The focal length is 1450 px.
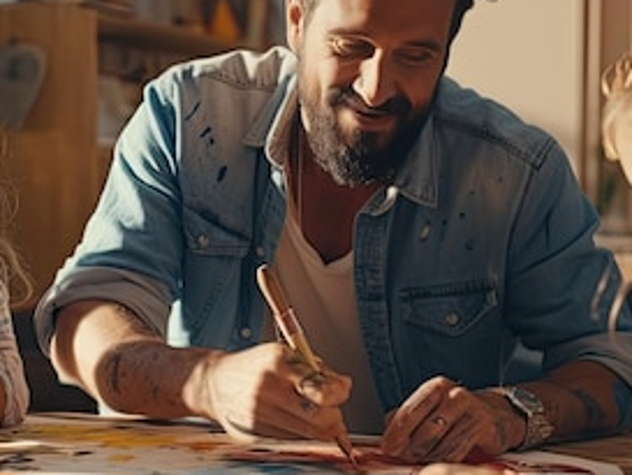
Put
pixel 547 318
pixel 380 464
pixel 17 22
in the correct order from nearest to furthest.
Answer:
pixel 380 464 → pixel 547 318 → pixel 17 22

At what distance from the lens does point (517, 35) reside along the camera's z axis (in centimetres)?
485

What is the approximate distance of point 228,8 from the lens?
4565 millimetres

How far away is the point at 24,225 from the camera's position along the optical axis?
11.3 ft

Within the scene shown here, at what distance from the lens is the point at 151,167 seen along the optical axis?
1925 millimetres

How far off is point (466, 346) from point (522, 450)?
1.47ft

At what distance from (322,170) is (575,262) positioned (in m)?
0.36

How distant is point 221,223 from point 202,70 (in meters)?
0.22

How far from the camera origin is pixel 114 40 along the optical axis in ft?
13.2

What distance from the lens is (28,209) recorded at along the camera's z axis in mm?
3453

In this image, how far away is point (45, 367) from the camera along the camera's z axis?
211 centimetres

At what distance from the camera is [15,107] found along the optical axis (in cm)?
340

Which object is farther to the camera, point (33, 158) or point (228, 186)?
point (33, 158)

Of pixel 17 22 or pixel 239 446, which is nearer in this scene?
pixel 239 446

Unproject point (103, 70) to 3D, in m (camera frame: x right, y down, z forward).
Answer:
(-0.59, -0.46, 3.98)

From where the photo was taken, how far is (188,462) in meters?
1.32

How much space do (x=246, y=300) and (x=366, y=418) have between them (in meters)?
0.23

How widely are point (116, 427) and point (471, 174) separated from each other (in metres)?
0.62

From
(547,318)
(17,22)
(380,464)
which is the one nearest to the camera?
(380,464)

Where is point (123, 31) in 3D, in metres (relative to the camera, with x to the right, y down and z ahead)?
(-0.50, -0.54, 3.80)

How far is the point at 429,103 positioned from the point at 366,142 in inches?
4.1

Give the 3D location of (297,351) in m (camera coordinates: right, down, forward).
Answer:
(-0.02, 0.11, 1.39)
